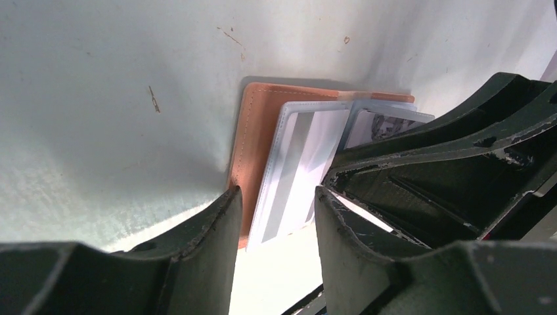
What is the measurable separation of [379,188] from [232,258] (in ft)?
0.306

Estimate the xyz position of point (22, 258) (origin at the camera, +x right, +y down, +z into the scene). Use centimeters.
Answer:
(-3.0, 1.2, 3.3)

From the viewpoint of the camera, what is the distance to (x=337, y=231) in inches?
3.40

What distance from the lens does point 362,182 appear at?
166mm

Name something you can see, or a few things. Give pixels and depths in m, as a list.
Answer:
- card holder (255, 130): 0.142 m

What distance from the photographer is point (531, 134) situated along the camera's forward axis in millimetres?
125

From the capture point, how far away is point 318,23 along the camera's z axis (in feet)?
0.447

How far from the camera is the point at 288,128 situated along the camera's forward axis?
0.146 m

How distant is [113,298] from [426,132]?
0.178 meters

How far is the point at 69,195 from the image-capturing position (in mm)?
102

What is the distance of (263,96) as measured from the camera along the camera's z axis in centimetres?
13.5

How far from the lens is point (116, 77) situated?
9.4 cm

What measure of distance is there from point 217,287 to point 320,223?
5.1 cm

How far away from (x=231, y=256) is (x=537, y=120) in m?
0.147

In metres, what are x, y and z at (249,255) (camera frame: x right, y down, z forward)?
(-0.021, 0.066, 0.193)

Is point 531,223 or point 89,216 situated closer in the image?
point 89,216

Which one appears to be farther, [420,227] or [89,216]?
[420,227]

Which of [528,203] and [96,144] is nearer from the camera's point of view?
[96,144]
